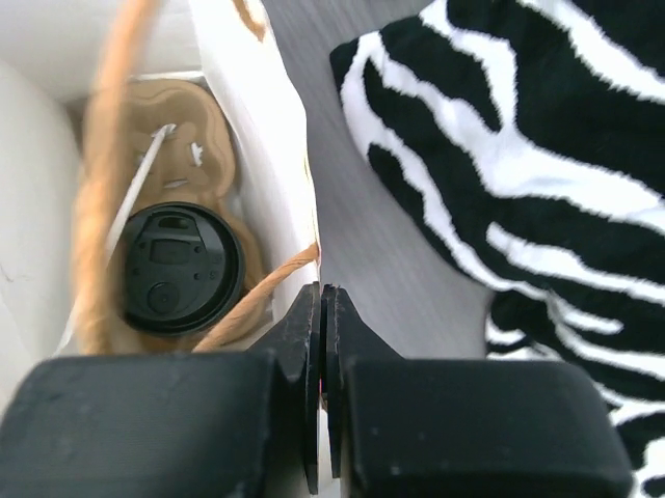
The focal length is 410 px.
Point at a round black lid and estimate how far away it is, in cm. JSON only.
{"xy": [185, 261], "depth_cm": 24.6}
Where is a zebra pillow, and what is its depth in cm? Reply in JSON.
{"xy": [506, 118], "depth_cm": 27.9}
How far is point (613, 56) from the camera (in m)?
0.23
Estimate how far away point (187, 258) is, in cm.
24.7
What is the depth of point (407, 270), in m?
0.40
